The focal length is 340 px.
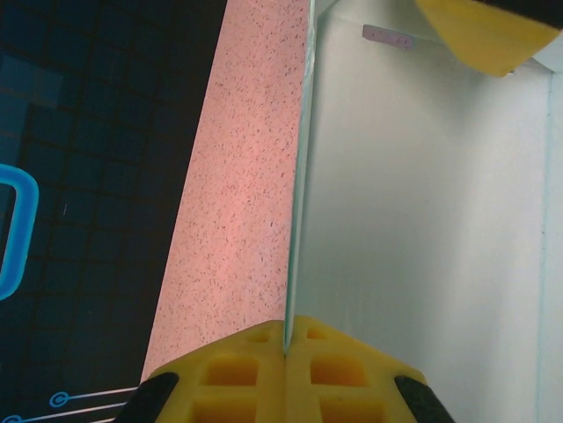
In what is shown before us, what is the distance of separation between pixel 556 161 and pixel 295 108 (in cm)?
17.5

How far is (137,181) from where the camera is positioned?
0.38 m

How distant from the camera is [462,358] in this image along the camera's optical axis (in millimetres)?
160

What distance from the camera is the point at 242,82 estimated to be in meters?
0.35

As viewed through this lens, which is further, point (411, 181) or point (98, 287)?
point (98, 287)

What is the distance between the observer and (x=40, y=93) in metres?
0.32

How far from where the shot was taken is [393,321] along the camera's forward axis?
0.505ft

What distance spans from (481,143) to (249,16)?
28.8 cm

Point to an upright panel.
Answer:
(299, 176)

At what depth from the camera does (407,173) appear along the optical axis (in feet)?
0.53

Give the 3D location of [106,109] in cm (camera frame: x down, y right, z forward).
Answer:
(-10.5, -18.2, 35.2)

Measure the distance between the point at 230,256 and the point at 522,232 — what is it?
0.22 metres

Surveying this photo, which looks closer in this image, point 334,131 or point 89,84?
point 334,131

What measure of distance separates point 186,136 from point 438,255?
12.84 inches

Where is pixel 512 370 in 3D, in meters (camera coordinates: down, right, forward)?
(0.074, 0.107, 0.157)

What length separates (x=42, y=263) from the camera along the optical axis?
343mm

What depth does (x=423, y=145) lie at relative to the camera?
163 mm

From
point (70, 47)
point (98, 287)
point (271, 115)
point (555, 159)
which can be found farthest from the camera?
point (98, 287)
